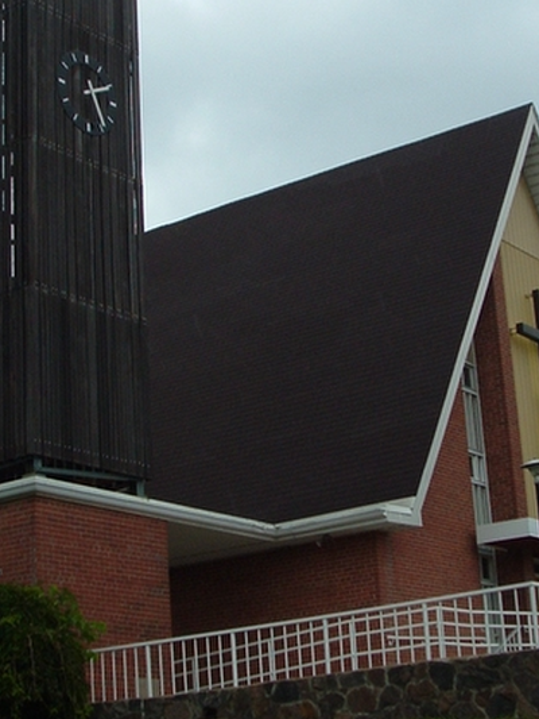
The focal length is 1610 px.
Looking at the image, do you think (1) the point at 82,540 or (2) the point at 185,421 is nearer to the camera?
(1) the point at 82,540

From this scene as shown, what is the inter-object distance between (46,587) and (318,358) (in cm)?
699

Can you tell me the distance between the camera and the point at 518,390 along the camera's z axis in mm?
25359

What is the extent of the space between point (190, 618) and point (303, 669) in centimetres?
373

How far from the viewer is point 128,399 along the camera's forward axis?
21.1m

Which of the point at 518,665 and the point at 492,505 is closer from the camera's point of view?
the point at 518,665

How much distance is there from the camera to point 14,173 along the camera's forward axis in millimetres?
20943

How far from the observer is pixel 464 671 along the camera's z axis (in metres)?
17.0

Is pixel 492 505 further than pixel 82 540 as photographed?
Yes

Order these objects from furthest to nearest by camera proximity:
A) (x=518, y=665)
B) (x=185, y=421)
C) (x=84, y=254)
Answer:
(x=185, y=421)
(x=84, y=254)
(x=518, y=665)

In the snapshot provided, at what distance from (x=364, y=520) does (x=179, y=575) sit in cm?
399

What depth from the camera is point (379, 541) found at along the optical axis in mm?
21631

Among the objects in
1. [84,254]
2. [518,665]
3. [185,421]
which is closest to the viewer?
[518,665]

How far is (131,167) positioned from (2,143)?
1.92 meters

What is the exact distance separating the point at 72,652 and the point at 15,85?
7637mm

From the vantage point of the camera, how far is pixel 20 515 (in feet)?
63.4

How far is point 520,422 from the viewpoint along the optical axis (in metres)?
25.0

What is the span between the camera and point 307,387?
24.1 m

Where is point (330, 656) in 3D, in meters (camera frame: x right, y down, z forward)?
(0.74, 3.55, 19.55)

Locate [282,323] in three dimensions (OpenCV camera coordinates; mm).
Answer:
(205, -583, 25799)

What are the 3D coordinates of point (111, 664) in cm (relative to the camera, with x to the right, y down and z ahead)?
(-189, 364, 1954)

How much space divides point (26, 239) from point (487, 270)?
725 cm

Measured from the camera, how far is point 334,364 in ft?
79.1
